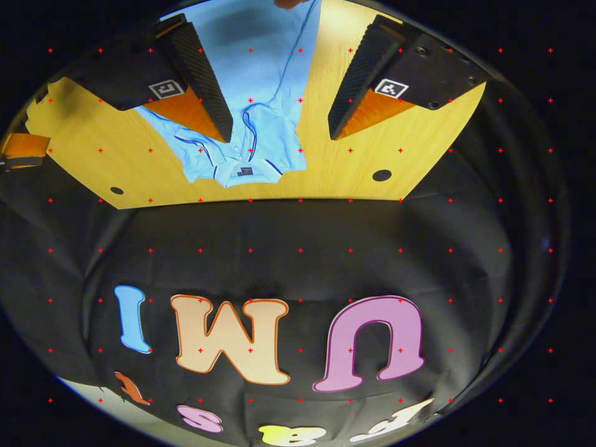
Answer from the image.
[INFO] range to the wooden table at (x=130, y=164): 33.6 centimeters
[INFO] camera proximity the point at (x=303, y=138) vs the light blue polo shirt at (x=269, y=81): the light blue polo shirt at (x=269, y=81)
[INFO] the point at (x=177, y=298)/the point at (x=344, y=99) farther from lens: the point at (x=177, y=298)
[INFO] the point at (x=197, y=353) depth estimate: 36.5 centimeters
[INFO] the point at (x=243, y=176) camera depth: 43.6 centimeters
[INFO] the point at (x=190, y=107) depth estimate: 8.0 centimeters
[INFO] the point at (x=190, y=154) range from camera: 33.2 centimeters
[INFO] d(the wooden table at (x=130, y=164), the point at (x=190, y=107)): 44.0 centimeters
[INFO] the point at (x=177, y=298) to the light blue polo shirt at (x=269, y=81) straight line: 58.8 centimeters
